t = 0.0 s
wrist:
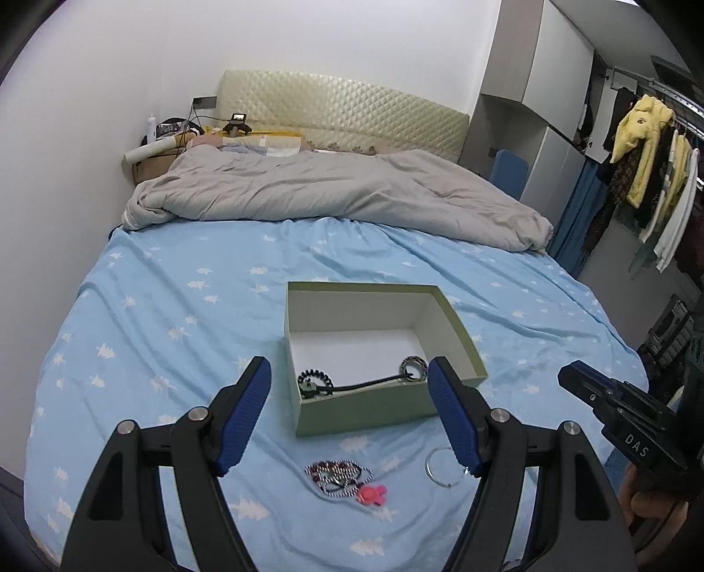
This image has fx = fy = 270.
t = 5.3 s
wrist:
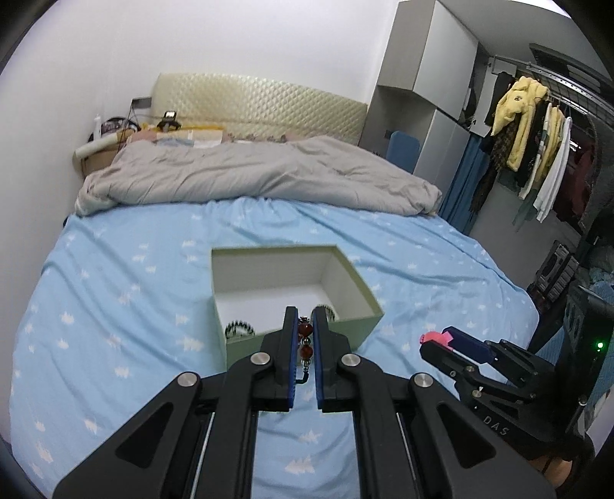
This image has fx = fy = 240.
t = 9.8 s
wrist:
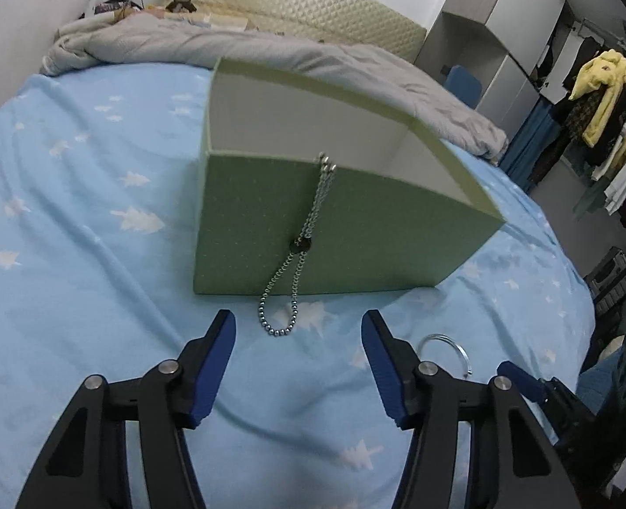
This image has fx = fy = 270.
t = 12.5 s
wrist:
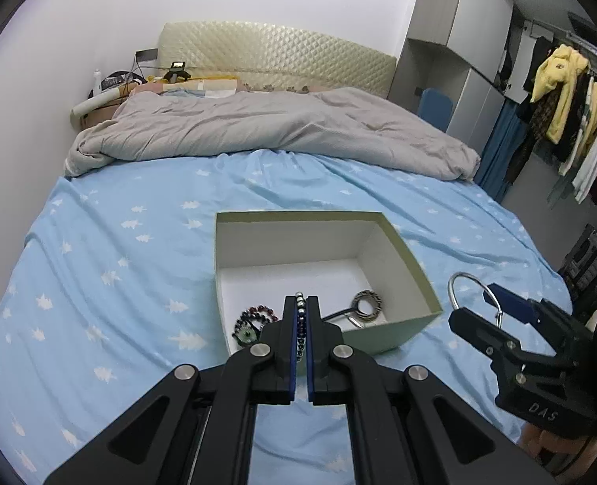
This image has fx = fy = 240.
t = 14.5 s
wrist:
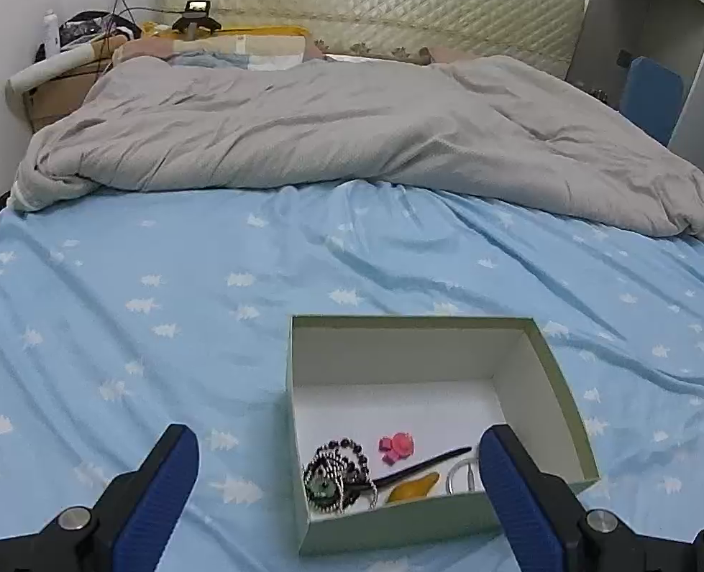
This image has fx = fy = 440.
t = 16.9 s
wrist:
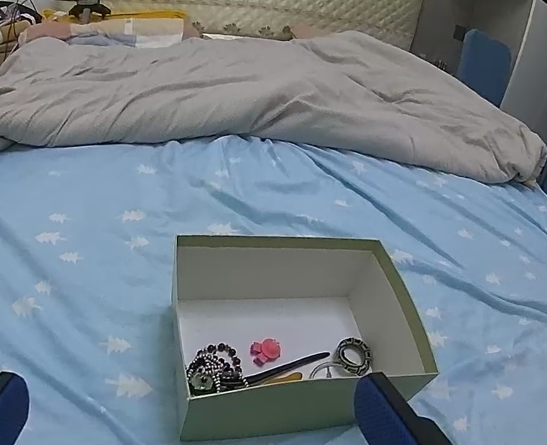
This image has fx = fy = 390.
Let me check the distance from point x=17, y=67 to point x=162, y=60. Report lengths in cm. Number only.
41.8
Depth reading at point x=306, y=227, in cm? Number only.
59.6
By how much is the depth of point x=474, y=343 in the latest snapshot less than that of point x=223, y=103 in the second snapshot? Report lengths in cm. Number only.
86.6
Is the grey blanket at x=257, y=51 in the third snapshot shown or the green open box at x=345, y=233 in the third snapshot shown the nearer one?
green open box
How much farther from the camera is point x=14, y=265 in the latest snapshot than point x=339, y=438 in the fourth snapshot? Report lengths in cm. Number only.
21.5
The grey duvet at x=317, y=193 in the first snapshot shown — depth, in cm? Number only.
71.3
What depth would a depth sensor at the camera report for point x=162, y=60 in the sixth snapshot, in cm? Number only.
101.9
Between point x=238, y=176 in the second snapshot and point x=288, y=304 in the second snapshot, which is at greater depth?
point x=238, y=176 in the second snapshot
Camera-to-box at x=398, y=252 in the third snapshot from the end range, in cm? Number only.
31.9
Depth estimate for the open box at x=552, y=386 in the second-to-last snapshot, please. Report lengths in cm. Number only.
37.3
